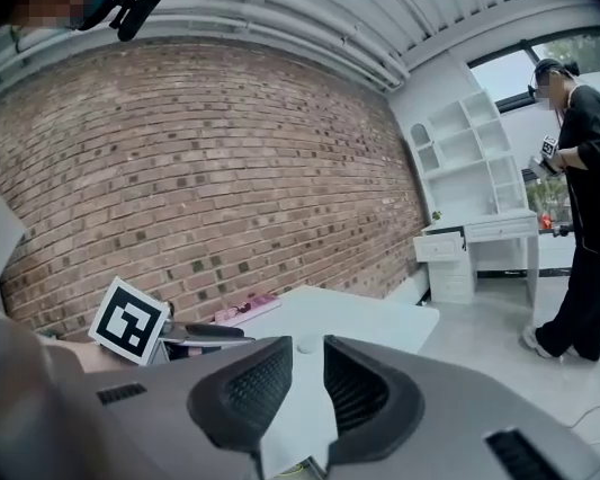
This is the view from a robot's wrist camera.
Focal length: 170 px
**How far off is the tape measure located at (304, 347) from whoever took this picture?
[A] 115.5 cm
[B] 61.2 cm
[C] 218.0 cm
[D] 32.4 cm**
D

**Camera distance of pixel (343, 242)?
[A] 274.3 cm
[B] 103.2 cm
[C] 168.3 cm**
B

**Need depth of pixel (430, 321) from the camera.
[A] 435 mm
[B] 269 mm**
B

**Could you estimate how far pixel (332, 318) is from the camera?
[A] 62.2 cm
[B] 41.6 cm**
B

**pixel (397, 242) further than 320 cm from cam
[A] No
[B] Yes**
A

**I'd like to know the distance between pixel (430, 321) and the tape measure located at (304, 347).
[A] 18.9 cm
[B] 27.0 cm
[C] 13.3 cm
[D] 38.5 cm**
B

